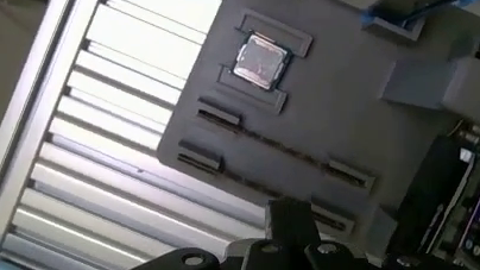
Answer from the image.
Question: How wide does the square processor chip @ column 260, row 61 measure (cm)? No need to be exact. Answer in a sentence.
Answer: In reality, the square processor chip @ column 260, row 61 is 4 cm wide.

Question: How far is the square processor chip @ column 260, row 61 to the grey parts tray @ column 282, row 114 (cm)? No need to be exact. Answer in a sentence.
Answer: The square processor chip @ column 260, row 61 and the grey parts tray @ column 282, row 114 sit about 5 cm from each other.

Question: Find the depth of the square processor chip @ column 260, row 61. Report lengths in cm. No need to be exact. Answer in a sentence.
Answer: Seen from the camera, the square processor chip @ column 260, row 61 lies at a depth of 35 cm.

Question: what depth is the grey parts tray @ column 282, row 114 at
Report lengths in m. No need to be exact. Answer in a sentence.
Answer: The range from the camera to the grey parts tray @ column 282, row 114 is 0.37 m.

